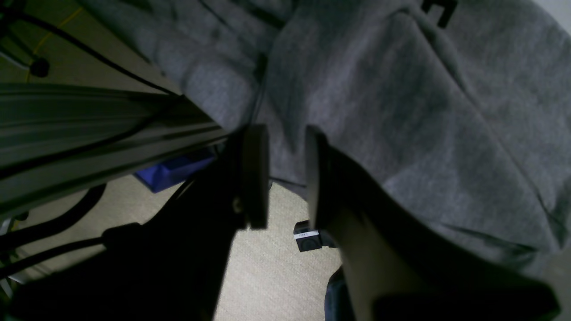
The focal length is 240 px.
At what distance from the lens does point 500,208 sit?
18.2 centimetres

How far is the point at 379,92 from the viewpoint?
0.18 m

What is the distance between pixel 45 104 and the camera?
6.60 inches

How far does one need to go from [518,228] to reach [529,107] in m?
0.09

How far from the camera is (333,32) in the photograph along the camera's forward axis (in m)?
0.16

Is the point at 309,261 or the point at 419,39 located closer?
the point at 419,39

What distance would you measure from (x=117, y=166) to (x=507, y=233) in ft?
1.05

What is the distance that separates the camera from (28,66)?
46.68 inches

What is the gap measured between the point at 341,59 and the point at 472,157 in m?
0.12

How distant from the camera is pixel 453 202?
18.4 centimetres

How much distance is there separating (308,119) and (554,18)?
0.568 ft

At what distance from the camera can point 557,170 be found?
0.18 m

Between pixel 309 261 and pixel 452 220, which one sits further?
pixel 309 261

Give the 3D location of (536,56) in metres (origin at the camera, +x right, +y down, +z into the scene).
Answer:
(0.169, -0.070, 0.161)

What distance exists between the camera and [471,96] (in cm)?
17.1

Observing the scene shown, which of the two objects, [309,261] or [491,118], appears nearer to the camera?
[491,118]

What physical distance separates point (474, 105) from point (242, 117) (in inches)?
6.62

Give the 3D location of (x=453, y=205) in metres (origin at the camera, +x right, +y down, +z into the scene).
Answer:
(0.127, 0.034, 0.185)

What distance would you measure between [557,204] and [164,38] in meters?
0.33

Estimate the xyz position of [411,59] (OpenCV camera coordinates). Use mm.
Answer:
(85, -69, 165)

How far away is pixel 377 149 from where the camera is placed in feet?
0.61
